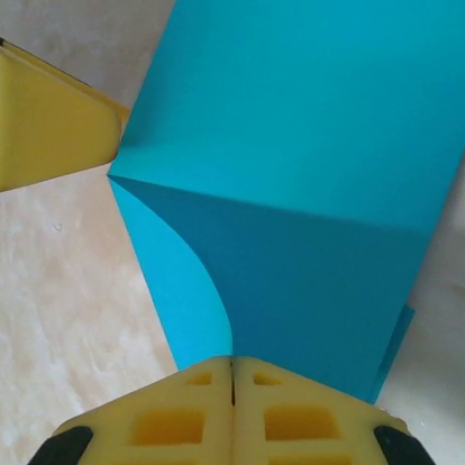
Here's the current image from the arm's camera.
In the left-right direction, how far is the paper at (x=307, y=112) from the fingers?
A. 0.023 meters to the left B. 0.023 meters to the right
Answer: B
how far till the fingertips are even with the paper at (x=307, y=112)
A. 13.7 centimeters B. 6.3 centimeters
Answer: B
